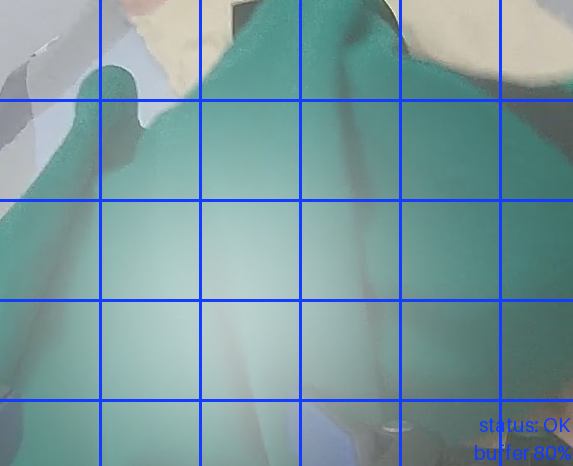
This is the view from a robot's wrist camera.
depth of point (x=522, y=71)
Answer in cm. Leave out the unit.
26.7
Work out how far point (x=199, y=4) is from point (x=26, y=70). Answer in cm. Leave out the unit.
30.4
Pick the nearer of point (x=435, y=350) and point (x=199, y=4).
point (x=435, y=350)
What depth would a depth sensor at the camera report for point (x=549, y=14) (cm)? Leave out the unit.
27.8
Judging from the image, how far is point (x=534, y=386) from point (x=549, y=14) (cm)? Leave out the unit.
20.1
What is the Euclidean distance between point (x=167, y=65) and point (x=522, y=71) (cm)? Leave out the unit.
30.5
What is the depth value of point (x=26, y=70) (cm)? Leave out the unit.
69.0
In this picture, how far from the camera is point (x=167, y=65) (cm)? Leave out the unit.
48.0
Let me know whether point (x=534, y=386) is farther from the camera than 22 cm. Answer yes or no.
No
